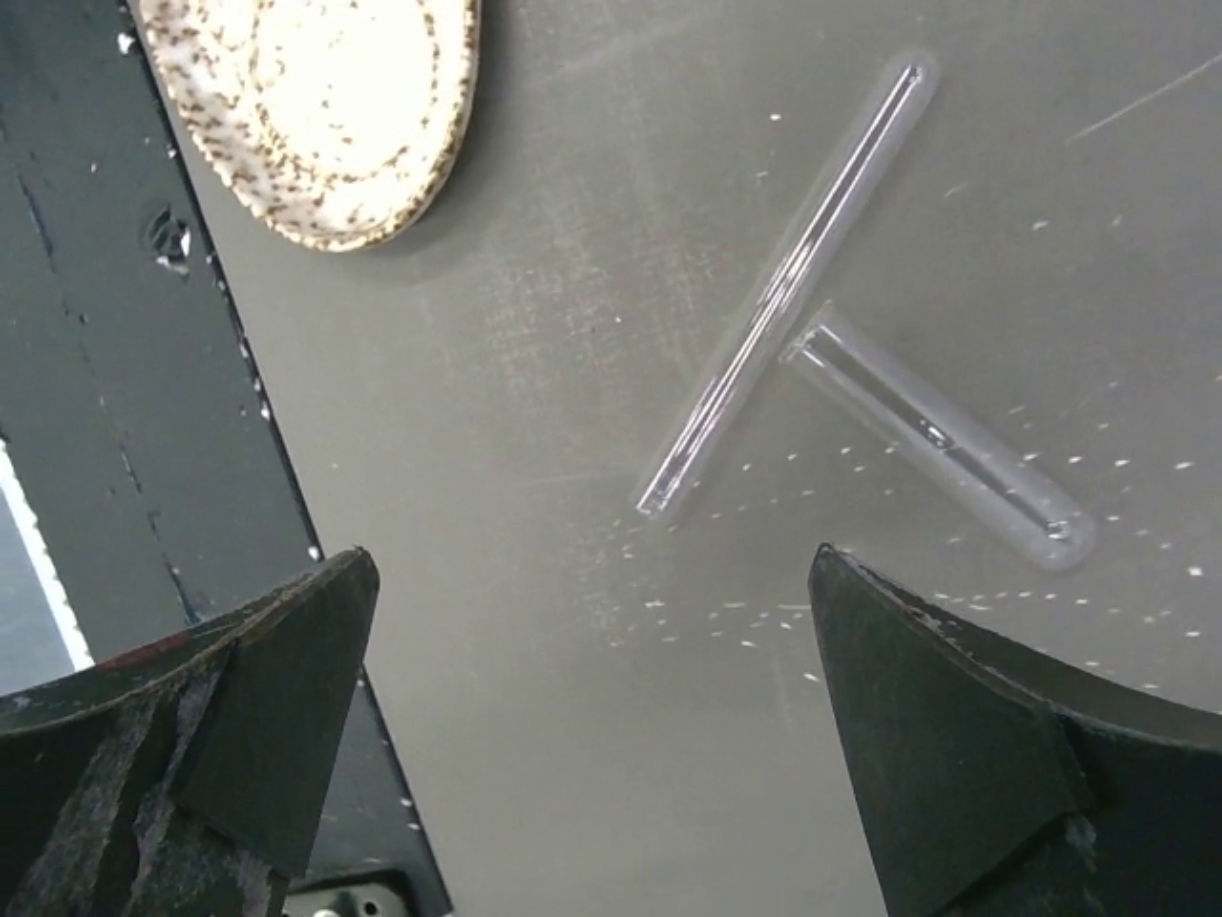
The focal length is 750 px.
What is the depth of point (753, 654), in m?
0.24
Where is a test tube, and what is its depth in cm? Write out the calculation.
Position in the image: (902, 94)
Edge pixels: (649, 517), (925, 53)
Span in the image = sqrt((925 - 649)^2 + (517 - 53)^2) = 540 px
Actual span ≈ 15.4 cm
Distance = focal length * actual span / span in the image = 750 * 15.4 / 540 = 21.4 cm
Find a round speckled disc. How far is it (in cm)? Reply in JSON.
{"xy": [325, 106], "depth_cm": 23.6}
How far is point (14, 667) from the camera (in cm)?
31.2
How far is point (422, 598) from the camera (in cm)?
26.7
